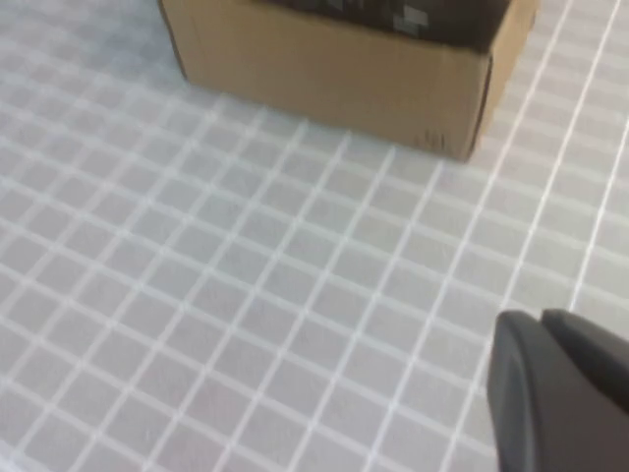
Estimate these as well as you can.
**Question:** Distance, the spot at (33, 452) to the box near (345, 69)? No need to be exact. Spell it out.
**Answer:** Forty centimetres.

**Question:** Distance, the spot at (380, 139) to the spot at (143, 236)? No need to be exact. Spell it out.
**Answer:** Twenty-four centimetres.

**Question:** Distance, the spot at (102, 377) to the spot at (436, 194)? No need to be exact. Spell it out.
**Answer:** Thirty-three centimetres.

